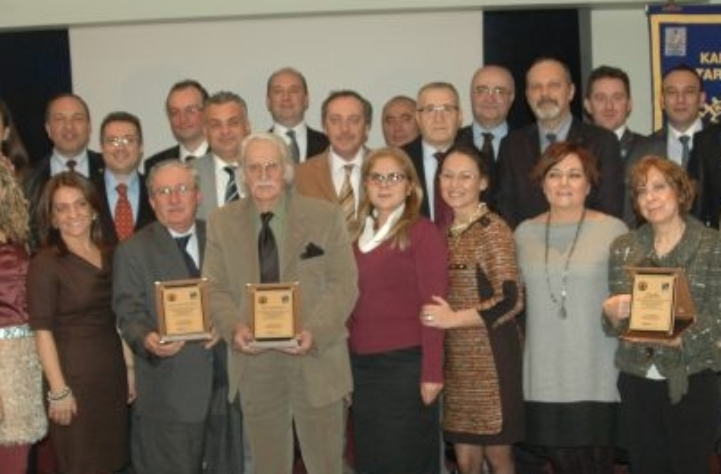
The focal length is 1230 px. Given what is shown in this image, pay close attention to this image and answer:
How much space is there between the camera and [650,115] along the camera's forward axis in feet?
33.7

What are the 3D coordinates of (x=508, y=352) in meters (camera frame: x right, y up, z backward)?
(0.58, -0.45, -4.83)

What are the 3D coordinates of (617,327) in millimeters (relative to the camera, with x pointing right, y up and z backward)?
(949, -334, -4540)

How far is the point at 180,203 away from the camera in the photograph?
500cm

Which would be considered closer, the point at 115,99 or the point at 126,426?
the point at 126,426

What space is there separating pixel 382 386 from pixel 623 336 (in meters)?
1.00

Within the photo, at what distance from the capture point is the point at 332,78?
1023cm

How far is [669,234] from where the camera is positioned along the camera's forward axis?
14.9 ft

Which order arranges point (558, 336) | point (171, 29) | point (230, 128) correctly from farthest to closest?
point (171, 29) > point (230, 128) > point (558, 336)

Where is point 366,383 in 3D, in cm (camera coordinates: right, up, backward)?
(3, -59, -492)

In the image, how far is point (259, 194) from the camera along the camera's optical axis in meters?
4.85

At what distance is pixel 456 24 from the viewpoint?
1018cm

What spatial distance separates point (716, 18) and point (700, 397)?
4.23m

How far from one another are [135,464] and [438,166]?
75.6 inches

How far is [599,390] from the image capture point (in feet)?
15.5

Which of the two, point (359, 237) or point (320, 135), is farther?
point (320, 135)

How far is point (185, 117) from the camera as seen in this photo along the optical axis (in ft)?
20.1

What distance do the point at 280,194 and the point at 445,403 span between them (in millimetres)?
1062

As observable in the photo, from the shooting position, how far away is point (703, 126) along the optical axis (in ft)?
20.9

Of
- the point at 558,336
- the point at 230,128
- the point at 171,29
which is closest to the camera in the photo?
the point at 558,336

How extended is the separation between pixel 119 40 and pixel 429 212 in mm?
5349

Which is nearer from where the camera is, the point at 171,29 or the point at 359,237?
the point at 359,237

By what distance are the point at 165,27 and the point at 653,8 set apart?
4.09 metres
